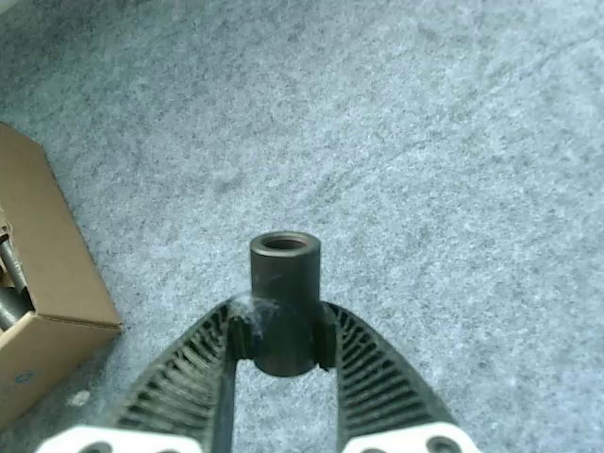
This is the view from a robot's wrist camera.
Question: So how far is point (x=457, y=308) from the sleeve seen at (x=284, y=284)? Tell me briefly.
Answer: Close to 9.7 cm.

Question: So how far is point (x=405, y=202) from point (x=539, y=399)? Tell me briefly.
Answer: Close to 9.1 cm.

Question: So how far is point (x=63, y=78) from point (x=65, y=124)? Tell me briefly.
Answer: Close to 3.9 cm.

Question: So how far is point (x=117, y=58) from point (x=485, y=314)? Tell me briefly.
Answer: Close to 26.8 cm.

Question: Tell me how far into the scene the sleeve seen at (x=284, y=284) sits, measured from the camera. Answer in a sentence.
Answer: Its depth is about 10.0 cm.

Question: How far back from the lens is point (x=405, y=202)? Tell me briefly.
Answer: Around 19.1 cm.

